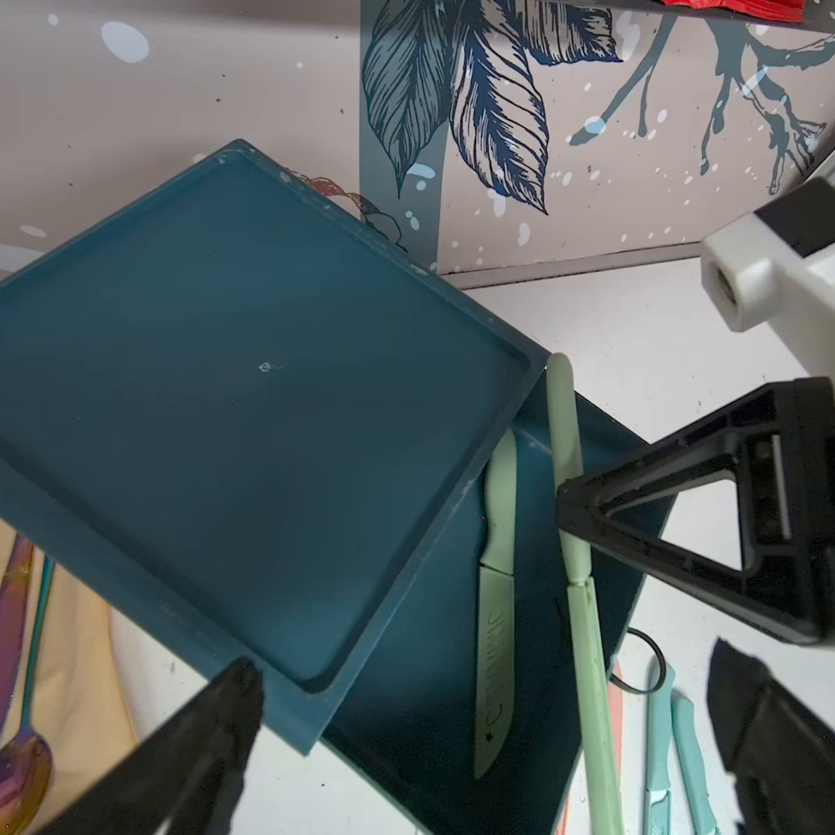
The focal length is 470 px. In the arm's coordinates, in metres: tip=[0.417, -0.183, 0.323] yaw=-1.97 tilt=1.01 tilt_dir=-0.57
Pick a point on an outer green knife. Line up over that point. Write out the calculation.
Outer green knife: pixel (492, 697)
Where the gripper would land: (424, 683)
Error right in the picture ≈ 0.040 m
Error up in the picture ≈ -0.005 m
Picture right, in the arm's axes = (cos(yaw), sin(yaw)) = (cos(-1.97), sin(-1.97)) = (-0.389, -0.921)
Picture up, in the arm's axes = (-sin(yaw), cos(yaw)) = (0.921, -0.389)
Move = error right × picture right + error up × picture up = 0.040 × (-0.389, -0.921) + (-0.005) × (0.921, -0.389) = (-0.020, -0.035) m
New position = tip + move = (0.417, -0.183) + (-0.020, -0.035) = (0.397, -0.218) m
Distance to move = √((-0.020)² + (-0.035)²) = 0.040 m
Already lined up (within 0.02 m)? 0.040 ≥ 0.02, so no
